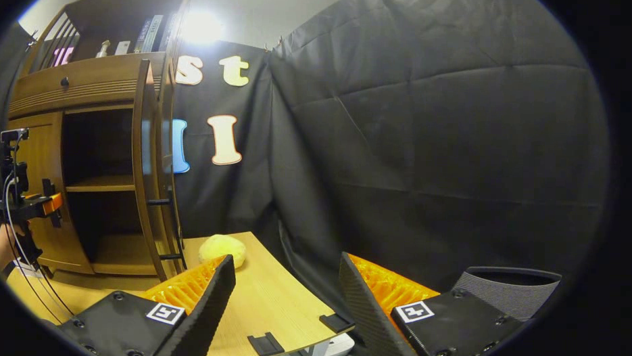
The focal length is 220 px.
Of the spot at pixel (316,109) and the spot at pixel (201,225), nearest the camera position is the spot at pixel (316,109).
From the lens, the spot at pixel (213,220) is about 1199 millimetres away.
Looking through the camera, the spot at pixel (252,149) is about 1320 millimetres away.
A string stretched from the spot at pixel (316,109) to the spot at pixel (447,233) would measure 745 millimetres.
